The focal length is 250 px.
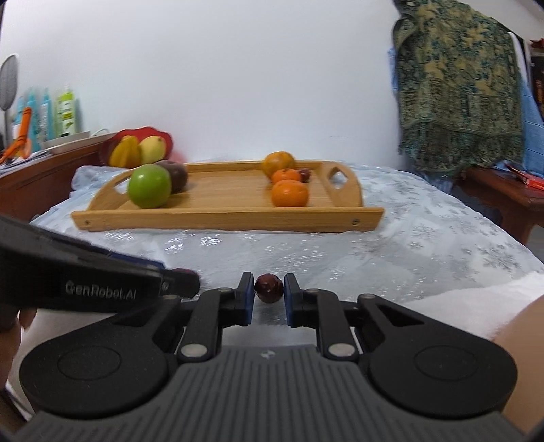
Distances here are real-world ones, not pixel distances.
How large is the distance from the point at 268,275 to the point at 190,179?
345 millimetres

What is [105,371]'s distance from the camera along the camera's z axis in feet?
0.14

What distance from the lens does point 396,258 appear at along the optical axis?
0.21m

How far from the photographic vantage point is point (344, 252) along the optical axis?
0.23m

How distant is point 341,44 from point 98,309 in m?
0.84

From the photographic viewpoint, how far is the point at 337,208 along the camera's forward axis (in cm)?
24.5

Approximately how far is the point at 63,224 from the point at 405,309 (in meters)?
0.43

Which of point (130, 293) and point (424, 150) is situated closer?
point (130, 293)

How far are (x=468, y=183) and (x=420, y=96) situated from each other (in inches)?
11.13

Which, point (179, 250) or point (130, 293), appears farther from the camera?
point (179, 250)

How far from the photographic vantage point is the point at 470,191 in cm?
53.9

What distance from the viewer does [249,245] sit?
0.779ft

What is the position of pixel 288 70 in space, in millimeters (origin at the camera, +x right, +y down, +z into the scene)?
(54, -438, 667)

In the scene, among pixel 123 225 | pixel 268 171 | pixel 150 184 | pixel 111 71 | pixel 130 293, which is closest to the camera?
pixel 130 293

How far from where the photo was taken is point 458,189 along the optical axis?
586 millimetres

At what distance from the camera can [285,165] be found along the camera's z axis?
1.218 ft

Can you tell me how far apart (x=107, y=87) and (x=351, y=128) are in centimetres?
85.0

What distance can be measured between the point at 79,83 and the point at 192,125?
0.53 meters

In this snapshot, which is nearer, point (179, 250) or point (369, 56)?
point (179, 250)

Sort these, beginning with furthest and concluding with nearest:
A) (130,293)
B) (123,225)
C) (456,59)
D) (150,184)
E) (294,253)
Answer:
(456,59), (150,184), (123,225), (294,253), (130,293)

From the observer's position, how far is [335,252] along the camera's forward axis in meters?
0.23

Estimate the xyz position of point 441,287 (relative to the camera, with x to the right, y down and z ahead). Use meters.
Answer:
(0.146, 0.060, 0.173)

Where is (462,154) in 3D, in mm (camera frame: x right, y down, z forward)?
(584, -188, 586)
